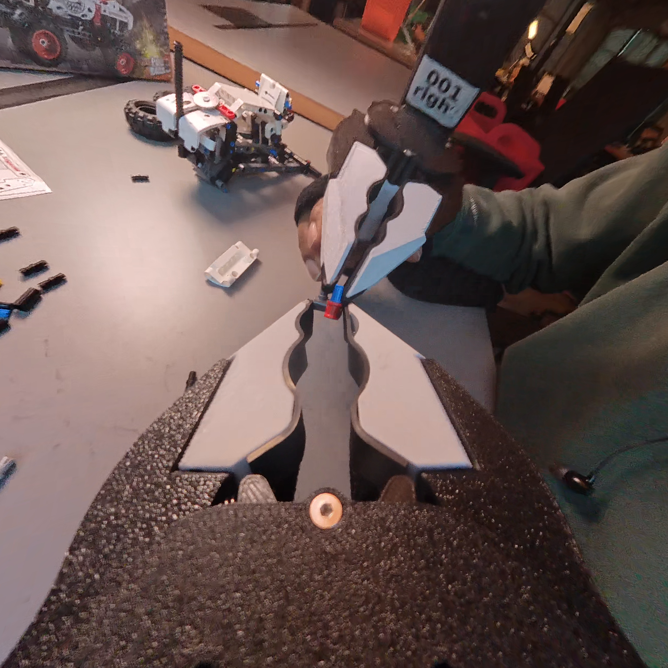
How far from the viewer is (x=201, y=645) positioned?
0.124 feet

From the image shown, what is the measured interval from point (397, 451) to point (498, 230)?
0.332 metres

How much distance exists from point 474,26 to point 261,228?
23.5 centimetres

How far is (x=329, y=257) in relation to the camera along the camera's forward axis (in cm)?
13.8

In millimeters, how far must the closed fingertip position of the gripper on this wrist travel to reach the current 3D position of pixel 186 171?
308

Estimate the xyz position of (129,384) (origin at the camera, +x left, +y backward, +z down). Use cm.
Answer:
(13.1, -18.0, 3.3)

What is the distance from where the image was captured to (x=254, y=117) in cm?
33.8

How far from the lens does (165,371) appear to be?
192 mm

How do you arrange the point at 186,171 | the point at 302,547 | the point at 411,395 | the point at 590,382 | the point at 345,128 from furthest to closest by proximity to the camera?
the point at 186,171, the point at 590,382, the point at 345,128, the point at 411,395, the point at 302,547

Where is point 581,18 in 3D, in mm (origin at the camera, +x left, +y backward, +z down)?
(-3483, -3944, -4433)

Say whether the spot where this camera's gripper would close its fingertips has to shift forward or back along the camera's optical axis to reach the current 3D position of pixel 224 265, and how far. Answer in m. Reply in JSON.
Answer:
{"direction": "forward", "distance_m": 0.108}

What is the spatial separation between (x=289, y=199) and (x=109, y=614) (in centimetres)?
39.7

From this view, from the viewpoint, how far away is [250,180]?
0.366 metres

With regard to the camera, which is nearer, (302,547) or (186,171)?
(302,547)

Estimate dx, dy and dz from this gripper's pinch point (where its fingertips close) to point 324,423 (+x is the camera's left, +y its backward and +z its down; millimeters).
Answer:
(7, -55, 81)

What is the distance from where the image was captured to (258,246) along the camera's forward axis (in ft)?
0.977

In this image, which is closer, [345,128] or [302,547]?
[302,547]

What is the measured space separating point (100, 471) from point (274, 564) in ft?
0.530

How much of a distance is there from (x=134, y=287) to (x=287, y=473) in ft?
0.716

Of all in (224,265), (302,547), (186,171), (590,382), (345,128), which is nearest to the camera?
(302,547)

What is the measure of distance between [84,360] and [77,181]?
0.663 ft

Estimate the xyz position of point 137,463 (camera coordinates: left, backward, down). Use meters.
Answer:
(0.044, -0.064, 0.029)

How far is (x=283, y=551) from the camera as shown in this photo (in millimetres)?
47

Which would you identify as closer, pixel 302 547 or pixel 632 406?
pixel 302 547

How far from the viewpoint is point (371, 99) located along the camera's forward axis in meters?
0.700

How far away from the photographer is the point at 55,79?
1.153 ft

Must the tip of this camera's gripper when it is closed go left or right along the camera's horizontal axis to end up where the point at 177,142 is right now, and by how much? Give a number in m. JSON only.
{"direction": "left", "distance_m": 0.201}
